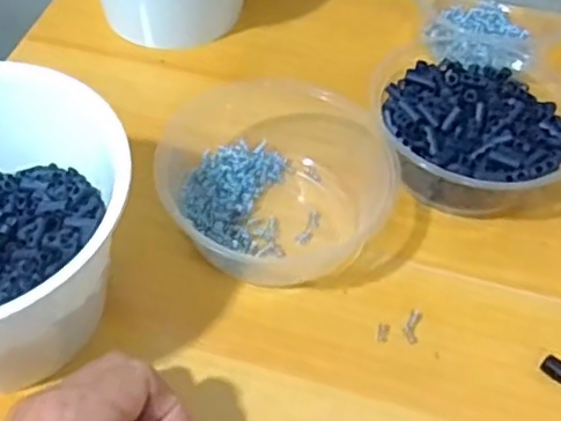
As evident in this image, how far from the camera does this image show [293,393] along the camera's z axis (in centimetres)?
41.0

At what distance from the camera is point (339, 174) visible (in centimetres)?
50.2

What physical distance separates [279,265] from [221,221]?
4.5cm

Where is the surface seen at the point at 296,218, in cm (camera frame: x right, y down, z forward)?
(1.0, 0.4, 47.8)

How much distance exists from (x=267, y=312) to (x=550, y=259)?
0.183m

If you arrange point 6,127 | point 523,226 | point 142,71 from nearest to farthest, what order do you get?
point 6,127, point 523,226, point 142,71

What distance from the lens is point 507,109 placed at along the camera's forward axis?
0.487 metres

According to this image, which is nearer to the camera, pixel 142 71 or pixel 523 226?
pixel 523 226

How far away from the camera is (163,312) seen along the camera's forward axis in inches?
18.19

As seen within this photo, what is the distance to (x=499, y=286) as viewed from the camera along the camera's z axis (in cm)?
45.5

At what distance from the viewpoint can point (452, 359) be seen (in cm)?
42.6

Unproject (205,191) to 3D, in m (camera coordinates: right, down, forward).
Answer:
(-0.049, -0.013, 0.459)

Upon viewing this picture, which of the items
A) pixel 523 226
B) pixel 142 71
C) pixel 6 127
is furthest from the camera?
pixel 142 71

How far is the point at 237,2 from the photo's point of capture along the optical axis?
593 millimetres

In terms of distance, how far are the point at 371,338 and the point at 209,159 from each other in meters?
0.154

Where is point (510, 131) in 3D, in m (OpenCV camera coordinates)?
(0.147, -0.052, 0.474)

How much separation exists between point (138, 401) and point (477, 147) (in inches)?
10.45

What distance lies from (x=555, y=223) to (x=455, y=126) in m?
0.095

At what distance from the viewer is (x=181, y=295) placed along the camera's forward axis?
1.505 feet

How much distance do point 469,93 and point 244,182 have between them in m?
0.163

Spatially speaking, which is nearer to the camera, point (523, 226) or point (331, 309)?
point (331, 309)

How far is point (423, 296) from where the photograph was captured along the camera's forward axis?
44.8 centimetres
